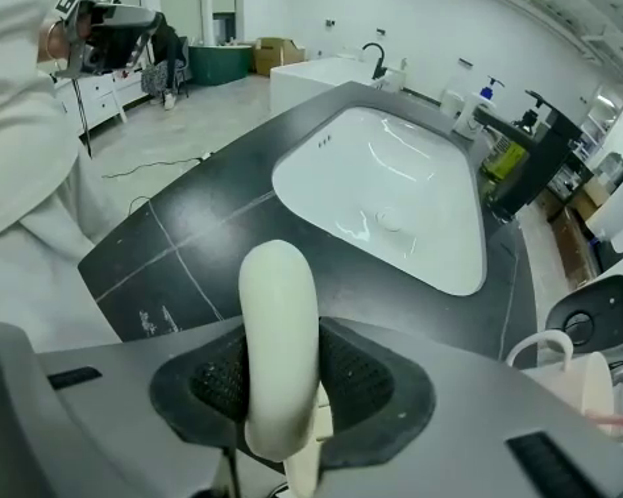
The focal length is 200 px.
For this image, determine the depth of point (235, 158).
About 9.3 inches.
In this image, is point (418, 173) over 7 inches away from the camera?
Yes
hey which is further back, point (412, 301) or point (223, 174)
Farther: point (223, 174)
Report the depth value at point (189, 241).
It's about 6.7 inches away.
